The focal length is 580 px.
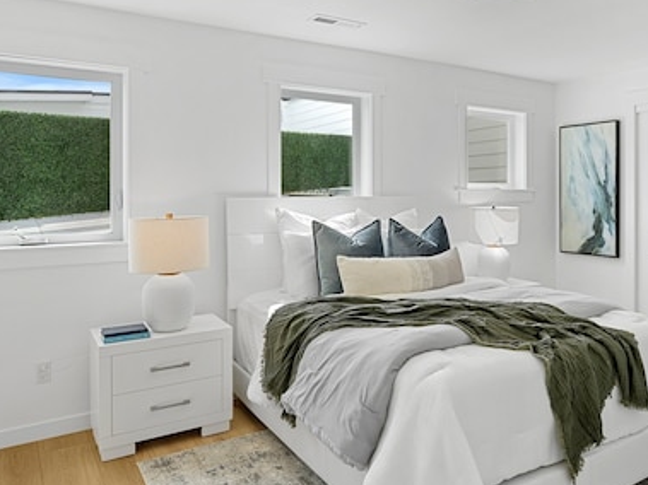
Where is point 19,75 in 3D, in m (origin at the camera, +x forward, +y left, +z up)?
(3.43, 1.69, 0.95)

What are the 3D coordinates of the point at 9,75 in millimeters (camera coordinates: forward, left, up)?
(3402, 1729, 938)

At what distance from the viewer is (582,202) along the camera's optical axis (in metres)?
5.09

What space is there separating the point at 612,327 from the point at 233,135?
8.48ft

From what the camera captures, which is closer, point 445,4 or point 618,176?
point 445,4

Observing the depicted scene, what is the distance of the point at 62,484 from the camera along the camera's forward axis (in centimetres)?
296

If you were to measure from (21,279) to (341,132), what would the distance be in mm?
2299

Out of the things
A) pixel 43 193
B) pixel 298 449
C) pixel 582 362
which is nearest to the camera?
pixel 582 362

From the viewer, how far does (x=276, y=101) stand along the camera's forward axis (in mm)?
4011

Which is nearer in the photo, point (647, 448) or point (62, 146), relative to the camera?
point (647, 448)

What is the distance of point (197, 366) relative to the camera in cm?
331

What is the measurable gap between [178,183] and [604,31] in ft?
9.63

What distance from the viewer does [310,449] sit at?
2784mm

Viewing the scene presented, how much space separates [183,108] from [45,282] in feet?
4.17

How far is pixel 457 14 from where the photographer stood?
3345 millimetres

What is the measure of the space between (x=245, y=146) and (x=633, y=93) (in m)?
3.29

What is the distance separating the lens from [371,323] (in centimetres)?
265

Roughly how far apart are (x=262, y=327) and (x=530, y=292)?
1.52 metres

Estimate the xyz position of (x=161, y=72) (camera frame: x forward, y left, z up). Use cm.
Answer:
(365, 99, 106)

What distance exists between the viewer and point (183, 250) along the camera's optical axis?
126 inches

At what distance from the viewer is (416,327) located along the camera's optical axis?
8.29ft

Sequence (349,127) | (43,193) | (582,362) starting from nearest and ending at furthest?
1. (582,362)
2. (43,193)
3. (349,127)

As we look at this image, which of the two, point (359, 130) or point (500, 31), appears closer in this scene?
point (500, 31)
